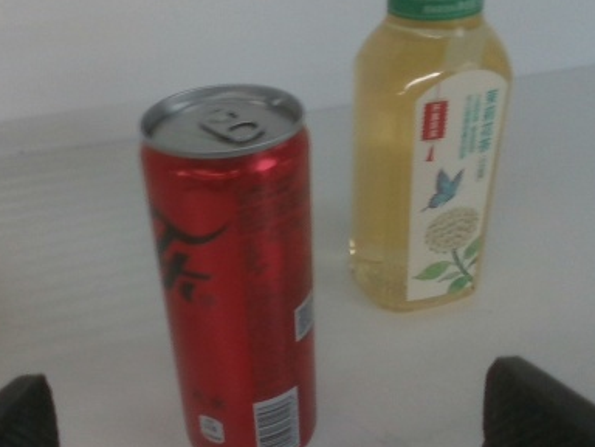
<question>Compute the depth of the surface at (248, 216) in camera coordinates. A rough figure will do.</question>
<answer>21 centimetres</answer>
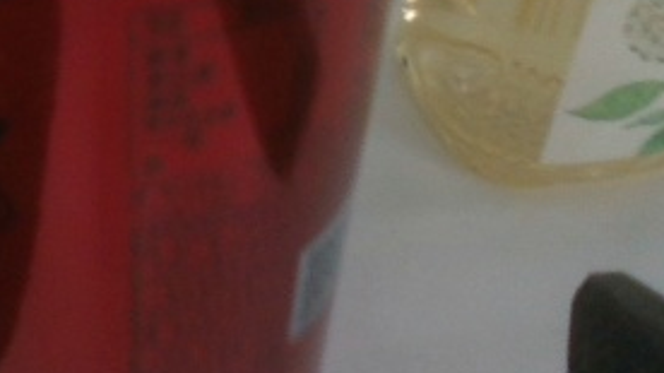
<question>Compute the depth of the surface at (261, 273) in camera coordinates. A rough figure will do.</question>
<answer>13 centimetres</answer>
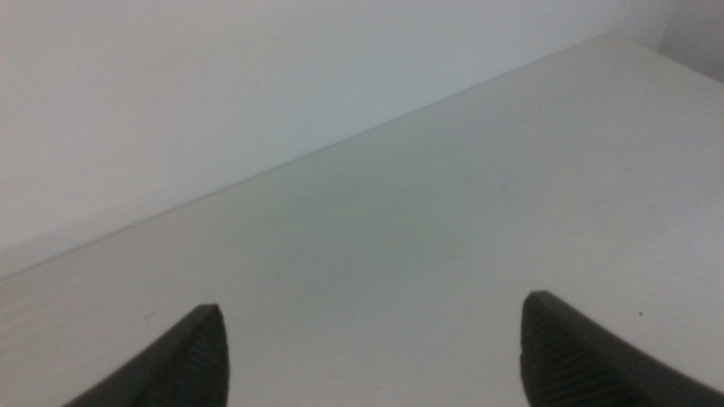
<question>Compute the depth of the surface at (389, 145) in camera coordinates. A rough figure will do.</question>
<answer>62 centimetres</answer>
